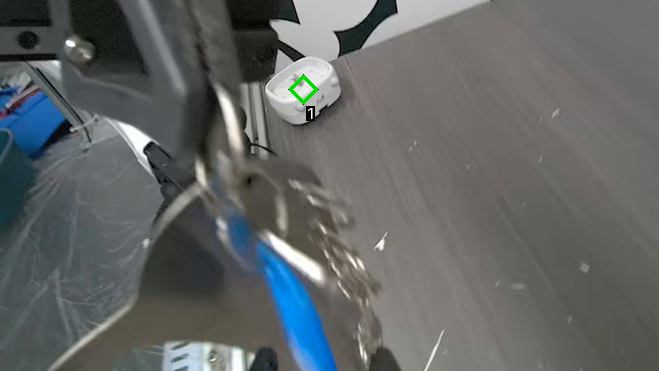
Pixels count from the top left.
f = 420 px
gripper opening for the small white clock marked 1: 9.7 cm
